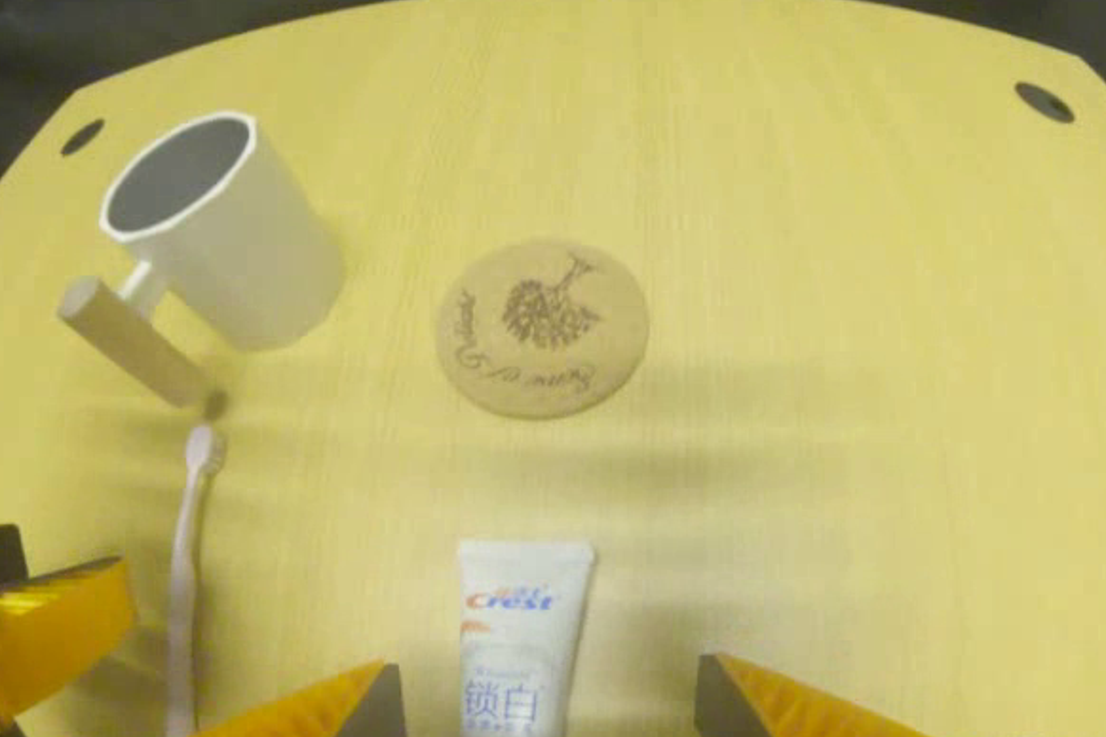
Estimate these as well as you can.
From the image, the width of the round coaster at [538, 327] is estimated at 99 millimeters.
